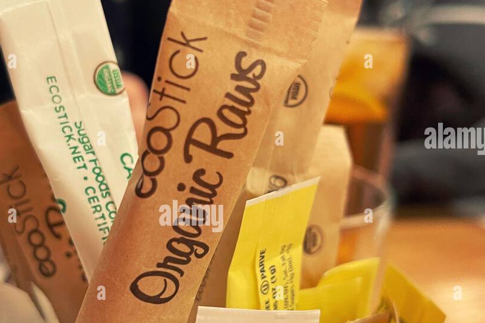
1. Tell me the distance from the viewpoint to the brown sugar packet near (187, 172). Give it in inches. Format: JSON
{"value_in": 8.0}
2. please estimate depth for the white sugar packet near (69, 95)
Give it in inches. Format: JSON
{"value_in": 9.1}
